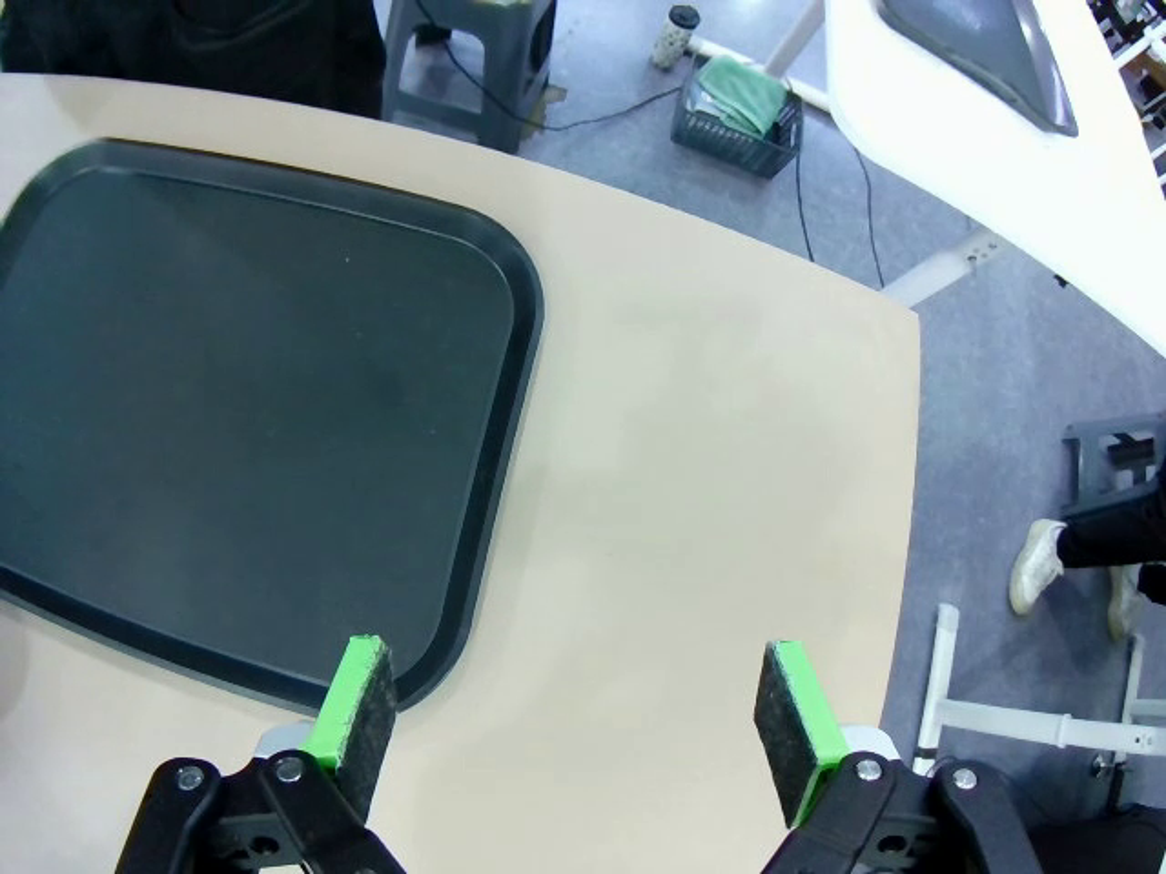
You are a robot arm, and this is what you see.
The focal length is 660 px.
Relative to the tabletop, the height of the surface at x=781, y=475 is 0 cm.
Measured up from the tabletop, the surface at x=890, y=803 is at 25 cm.
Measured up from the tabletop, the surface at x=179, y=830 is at 24 cm.
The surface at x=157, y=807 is 23 cm above the tabletop.
